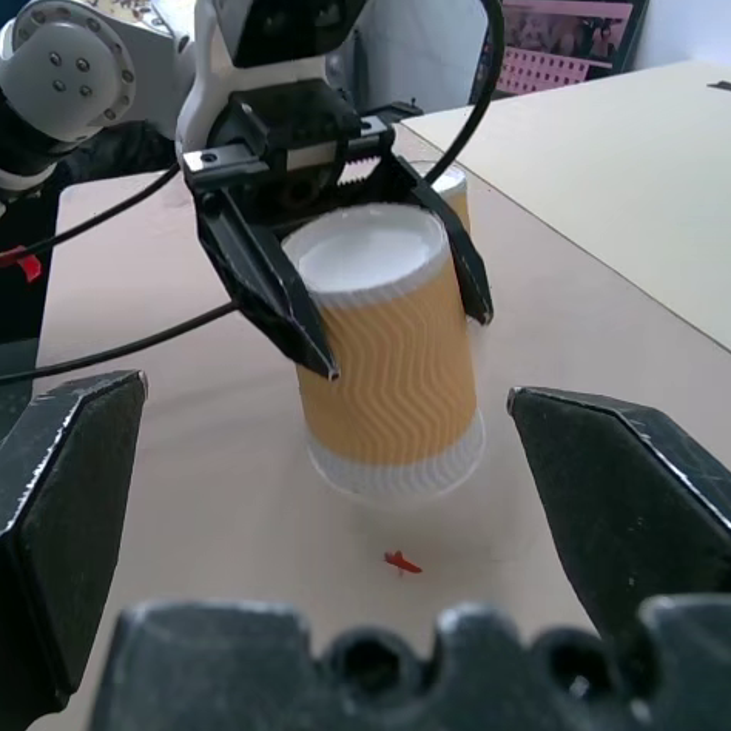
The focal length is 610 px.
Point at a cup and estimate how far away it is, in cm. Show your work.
Pixel: (394, 427)
Opposite edges: (358, 206), (407, 503)
Apparent size = √((407 - 358)² + (503 - 206)²) = 301 px
Physical size ≈ 11.2 cm
Depth = focal length · physical size / apparent size = 610 · 11.2 / 301 = 22.7 cm
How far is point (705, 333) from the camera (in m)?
0.352
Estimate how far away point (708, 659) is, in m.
0.049
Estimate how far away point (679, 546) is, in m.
0.064
